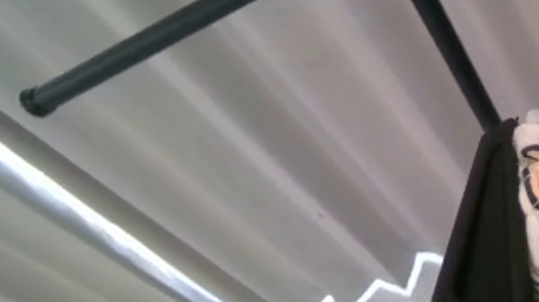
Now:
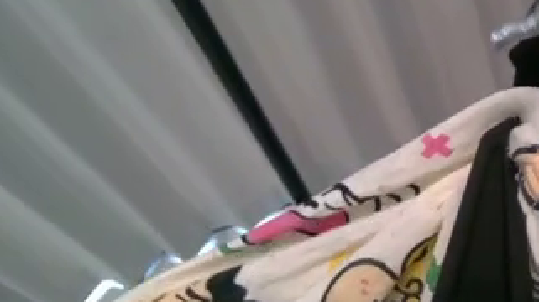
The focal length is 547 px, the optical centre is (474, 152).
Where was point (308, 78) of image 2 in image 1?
[500, 82]
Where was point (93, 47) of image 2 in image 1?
[312, 76]
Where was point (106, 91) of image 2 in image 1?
[324, 115]
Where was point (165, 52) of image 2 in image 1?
[371, 73]
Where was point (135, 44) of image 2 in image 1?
[346, 68]
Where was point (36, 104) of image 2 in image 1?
[271, 132]
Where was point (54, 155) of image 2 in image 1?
[287, 176]
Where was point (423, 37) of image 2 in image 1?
out of view
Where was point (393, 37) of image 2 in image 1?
out of view
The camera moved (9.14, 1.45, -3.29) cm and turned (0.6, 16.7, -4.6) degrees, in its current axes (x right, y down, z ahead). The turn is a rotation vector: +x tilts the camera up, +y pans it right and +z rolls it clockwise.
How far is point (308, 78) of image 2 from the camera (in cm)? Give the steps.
Same point in image 1: (500, 82)
Lens distortion: small
Corrected for the turn = (500, 82) rotated by (-0.6, -16.7, 4.6) degrees = (344, 82)
Disparity in x = 344 - 308 = 36 px
Pixels from centre = 344 - 474 = -130 px
Depth = (focal length × move right - pixels from centre × move ahead) / disparity = (547 × 9.14 - (-130) × (-3.29)) / 36 = (4999.58 - 427.7) / 36 = 4571.88 / 36 = 127.0 cm
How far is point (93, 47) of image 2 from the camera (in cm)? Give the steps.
Same point in image 1: (312, 76)
Lens distortion: too large to triangulate
Depth ≈ 104.9 cm
